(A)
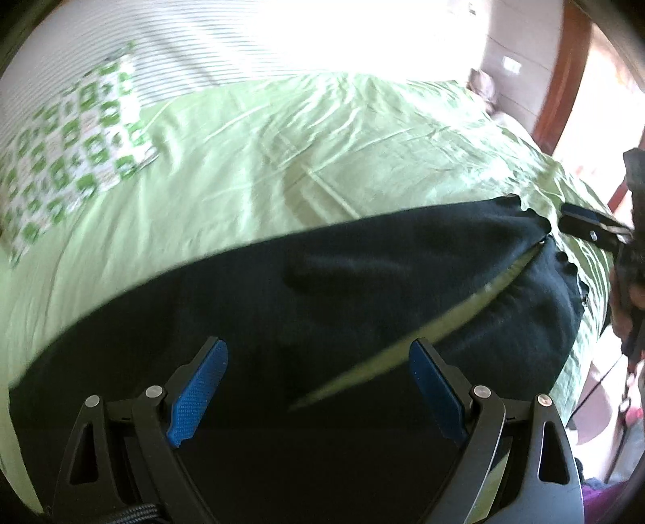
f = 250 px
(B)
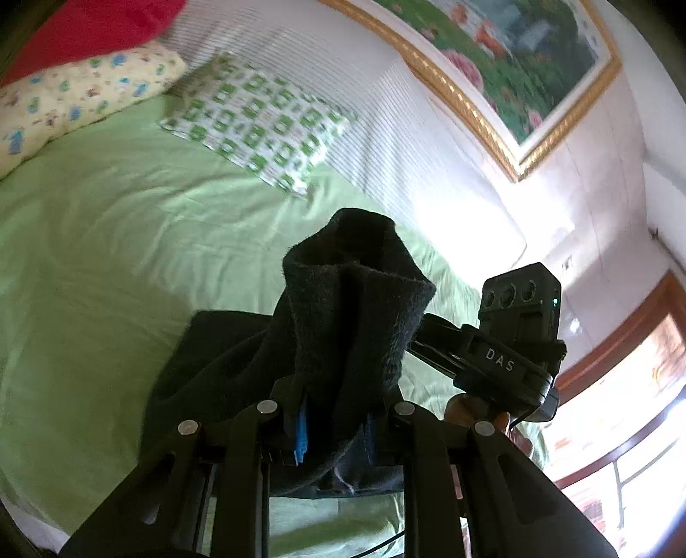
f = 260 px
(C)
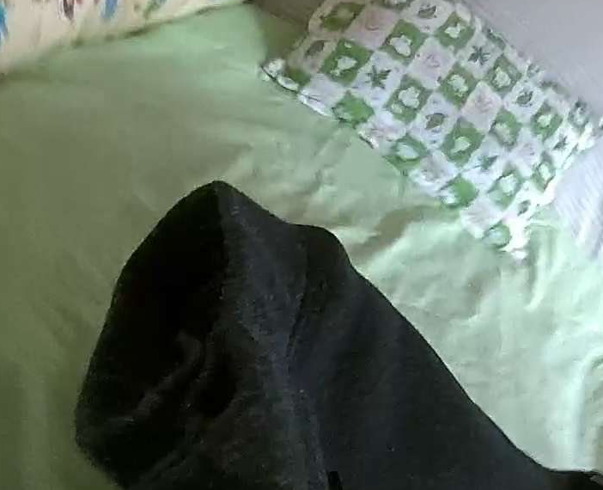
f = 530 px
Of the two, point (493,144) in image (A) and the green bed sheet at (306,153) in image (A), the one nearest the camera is the green bed sheet at (306,153) in image (A).
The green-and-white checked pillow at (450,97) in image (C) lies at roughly 0.515 metres from the camera.
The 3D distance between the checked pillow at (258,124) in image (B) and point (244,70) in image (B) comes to 0.139 metres.
